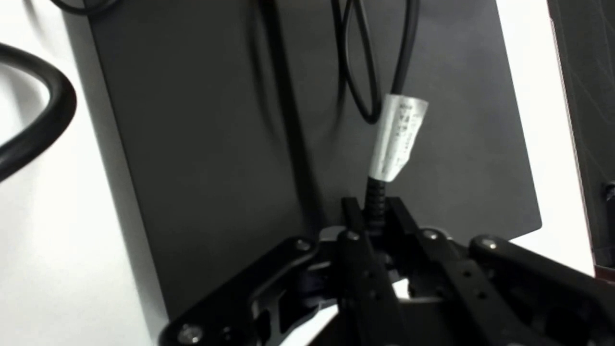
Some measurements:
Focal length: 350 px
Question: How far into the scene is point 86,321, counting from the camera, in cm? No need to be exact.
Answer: 16 centimetres

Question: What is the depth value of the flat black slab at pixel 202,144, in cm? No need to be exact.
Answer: 17 centimetres

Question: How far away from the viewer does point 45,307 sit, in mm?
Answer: 160 millimetres

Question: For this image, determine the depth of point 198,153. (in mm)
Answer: 169 millimetres

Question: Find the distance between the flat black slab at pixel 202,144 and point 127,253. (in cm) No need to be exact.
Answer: 6 centimetres

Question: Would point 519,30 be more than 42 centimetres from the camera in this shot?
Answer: No

